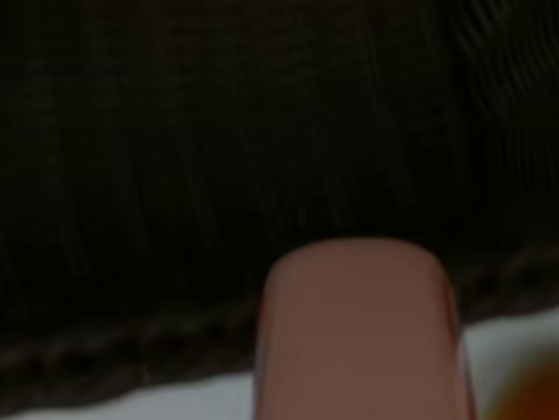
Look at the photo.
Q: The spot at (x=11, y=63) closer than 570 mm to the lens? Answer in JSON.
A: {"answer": true}
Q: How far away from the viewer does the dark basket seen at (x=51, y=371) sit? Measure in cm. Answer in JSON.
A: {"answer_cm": 22.7}
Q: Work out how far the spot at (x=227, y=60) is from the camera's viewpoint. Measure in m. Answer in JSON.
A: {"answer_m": 0.324}
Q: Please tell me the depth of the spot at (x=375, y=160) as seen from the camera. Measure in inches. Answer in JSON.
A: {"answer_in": 12.6}
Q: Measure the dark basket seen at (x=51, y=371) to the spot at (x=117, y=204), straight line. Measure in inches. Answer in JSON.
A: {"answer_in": 4.0}
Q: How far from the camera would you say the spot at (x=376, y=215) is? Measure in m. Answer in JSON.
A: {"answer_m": 0.318}
